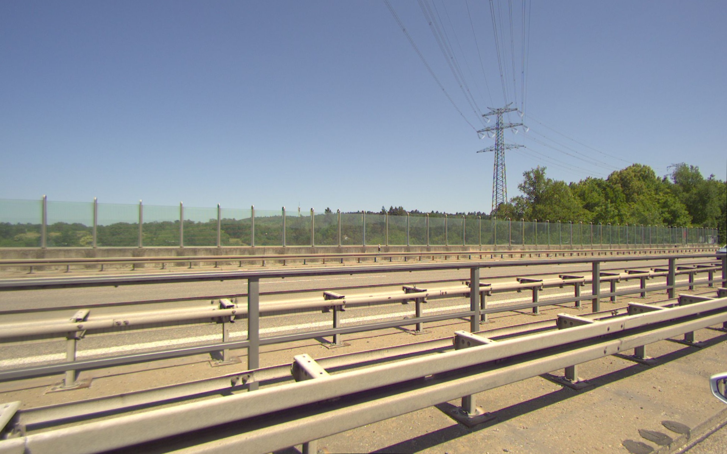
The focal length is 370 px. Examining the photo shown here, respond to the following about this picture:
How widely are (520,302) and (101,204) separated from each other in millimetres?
20673

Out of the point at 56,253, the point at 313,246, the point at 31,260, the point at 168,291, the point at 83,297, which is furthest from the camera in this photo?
the point at 313,246

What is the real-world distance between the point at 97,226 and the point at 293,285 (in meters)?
13.9

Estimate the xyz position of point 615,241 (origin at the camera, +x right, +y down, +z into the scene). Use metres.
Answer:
(30.56, 1.40, 45.63)

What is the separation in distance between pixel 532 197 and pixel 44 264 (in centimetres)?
7597

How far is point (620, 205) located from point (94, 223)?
7118 cm

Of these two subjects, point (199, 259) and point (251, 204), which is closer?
point (199, 259)

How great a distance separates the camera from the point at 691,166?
63.8m

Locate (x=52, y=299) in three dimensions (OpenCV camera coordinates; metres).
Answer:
(-7.57, 1.62, 9.00)

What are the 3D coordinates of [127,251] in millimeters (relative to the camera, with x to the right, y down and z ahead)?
(-12672, 1105, 19770)

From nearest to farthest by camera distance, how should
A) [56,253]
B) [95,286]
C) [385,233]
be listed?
[95,286], [56,253], [385,233]

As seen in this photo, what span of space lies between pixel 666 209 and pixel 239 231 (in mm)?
68546

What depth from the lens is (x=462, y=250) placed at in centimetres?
3060

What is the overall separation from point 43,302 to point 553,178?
76.7 meters

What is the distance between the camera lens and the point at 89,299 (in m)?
8.97

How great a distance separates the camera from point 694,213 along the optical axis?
6427cm

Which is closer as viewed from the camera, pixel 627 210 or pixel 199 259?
pixel 199 259

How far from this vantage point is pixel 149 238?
2041 cm

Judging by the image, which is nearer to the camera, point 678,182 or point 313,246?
point 313,246

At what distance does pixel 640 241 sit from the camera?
48.8 metres

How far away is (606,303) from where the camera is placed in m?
7.34

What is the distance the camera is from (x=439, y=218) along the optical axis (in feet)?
103

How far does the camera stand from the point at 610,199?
71651 millimetres
